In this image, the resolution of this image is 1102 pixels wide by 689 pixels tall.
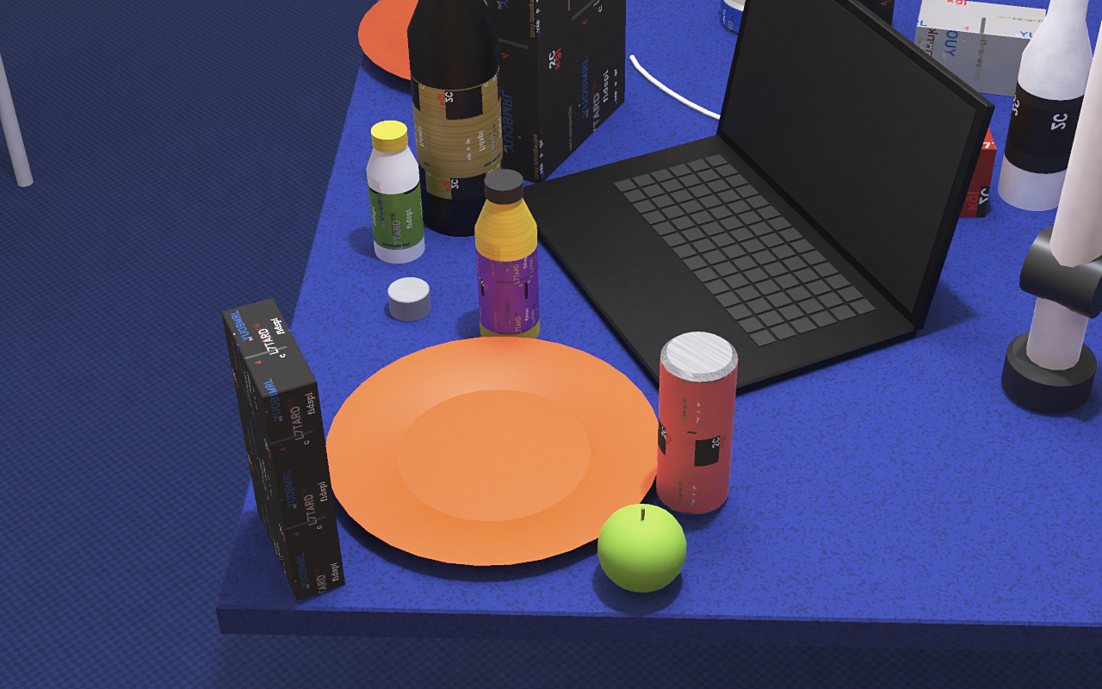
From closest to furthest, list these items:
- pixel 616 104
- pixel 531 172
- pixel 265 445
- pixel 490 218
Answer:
pixel 265 445 < pixel 490 218 < pixel 531 172 < pixel 616 104

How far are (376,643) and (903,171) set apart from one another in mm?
1119

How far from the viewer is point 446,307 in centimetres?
138.7

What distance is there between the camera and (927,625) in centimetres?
111.2

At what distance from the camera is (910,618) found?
111.2cm

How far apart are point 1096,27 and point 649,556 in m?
0.95

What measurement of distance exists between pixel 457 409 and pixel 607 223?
268 millimetres

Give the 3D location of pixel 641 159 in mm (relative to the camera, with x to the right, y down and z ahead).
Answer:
(85, -173, 1537)

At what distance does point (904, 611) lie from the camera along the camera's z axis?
1.12 meters

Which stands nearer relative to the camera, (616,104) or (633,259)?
(633,259)

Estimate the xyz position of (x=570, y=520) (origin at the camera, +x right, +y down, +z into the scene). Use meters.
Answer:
(0.014, 0.126, 1.174)

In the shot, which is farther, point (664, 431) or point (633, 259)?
point (633, 259)

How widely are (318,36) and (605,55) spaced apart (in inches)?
78.21

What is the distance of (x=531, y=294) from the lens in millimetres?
1318

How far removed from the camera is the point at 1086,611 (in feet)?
3.66

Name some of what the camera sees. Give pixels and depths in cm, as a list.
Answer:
- box (978,40): 160.9 cm

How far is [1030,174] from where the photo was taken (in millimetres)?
1461

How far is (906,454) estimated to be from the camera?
1.24 metres
